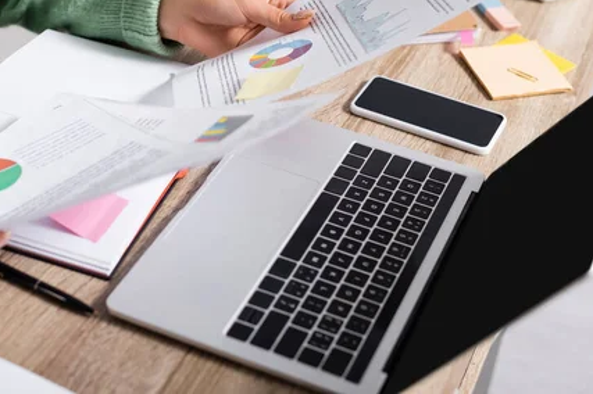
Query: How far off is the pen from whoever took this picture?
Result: Roughly 957 mm.
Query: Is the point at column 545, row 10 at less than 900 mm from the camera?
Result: Nope.
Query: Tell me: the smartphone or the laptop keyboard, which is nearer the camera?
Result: The laptop keyboard.
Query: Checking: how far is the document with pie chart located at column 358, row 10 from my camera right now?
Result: Roughly 1100 mm.
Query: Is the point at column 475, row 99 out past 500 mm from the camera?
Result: Yep.
